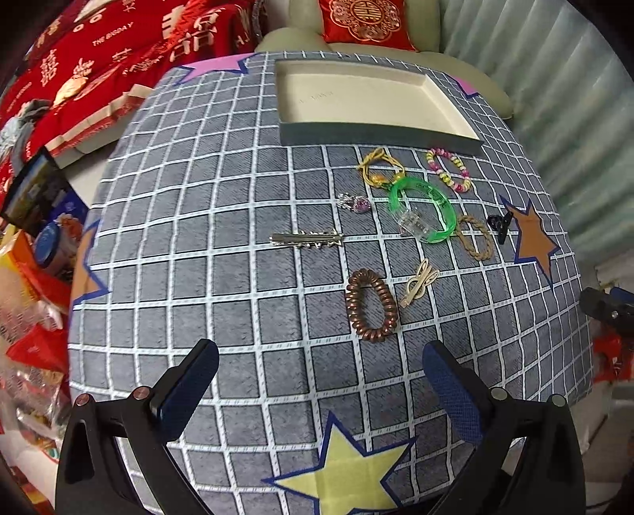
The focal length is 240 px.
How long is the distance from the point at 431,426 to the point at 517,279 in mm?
198

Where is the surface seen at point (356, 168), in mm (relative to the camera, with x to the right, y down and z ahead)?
(39, -109, 242)

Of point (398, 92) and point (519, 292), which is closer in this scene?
point (519, 292)

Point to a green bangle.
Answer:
(442,202)

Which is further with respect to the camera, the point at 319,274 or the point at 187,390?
the point at 319,274

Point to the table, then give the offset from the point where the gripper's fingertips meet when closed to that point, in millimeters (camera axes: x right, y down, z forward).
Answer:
[198,277], offset (-105, -30, 63)

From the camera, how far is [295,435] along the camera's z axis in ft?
0.52

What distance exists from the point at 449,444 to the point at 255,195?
30.6 cm

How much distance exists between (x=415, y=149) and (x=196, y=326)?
1.046 ft

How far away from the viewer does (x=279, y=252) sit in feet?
0.68

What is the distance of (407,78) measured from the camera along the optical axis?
336 mm

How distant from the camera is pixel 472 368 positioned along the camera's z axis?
188 millimetres

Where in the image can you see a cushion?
(364, 23)

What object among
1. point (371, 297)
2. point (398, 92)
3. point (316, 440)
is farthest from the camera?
point (398, 92)

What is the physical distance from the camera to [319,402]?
171 millimetres

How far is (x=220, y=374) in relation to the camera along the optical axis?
0.558ft

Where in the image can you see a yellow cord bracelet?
(380, 168)

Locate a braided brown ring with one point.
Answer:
[474,237]

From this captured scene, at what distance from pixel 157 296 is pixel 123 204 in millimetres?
133

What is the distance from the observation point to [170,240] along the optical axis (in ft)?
0.66

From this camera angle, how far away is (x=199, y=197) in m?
0.22

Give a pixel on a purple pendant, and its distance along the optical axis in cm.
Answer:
[356, 204], 22.2 cm

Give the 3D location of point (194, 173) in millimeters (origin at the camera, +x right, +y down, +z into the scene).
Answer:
(-139, -108, 230)
